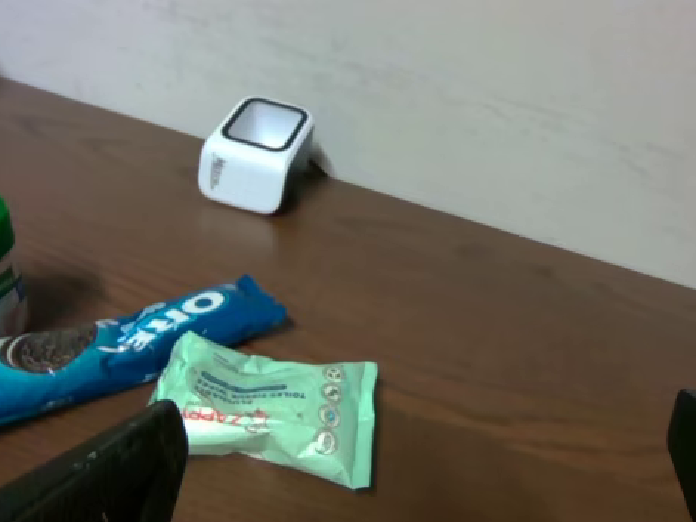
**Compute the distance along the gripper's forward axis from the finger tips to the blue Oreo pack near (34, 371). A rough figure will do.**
Around 128 mm forward.

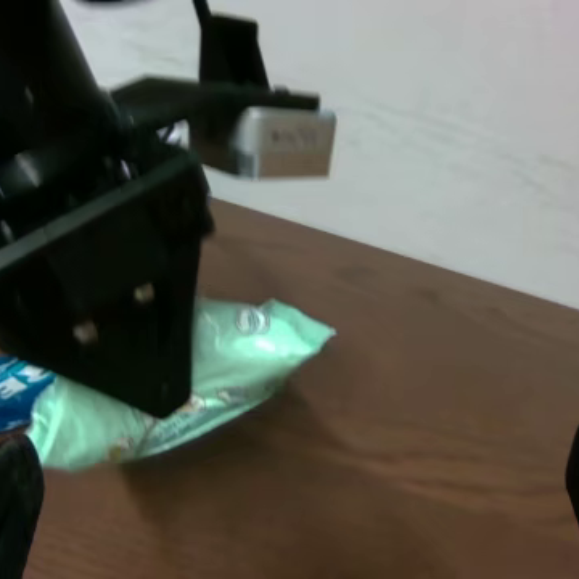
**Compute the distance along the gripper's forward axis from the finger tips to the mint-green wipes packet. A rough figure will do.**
Around 71 mm forward.

